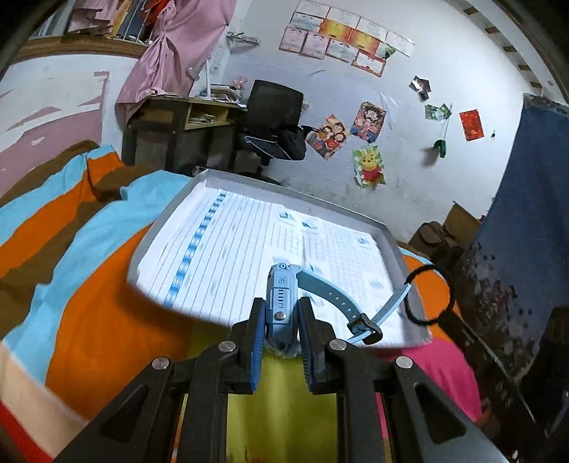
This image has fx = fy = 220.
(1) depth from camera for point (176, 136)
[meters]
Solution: From the viewpoint of this photo, point (176, 136) is 0.793 m away.
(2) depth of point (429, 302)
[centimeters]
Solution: In this image, the depth of point (429, 302) is roughly 31.9 cm.
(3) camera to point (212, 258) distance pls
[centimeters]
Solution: Point (212, 258) lies at roughly 24.3 cm from the camera.
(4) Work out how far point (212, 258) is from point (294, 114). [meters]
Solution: The 3D distance between point (212, 258) and point (294, 114) comes to 1.725 m.
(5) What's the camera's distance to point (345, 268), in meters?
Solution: Point (345, 268) appears at a camera distance of 0.300 m.
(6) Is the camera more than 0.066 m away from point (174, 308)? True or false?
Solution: true
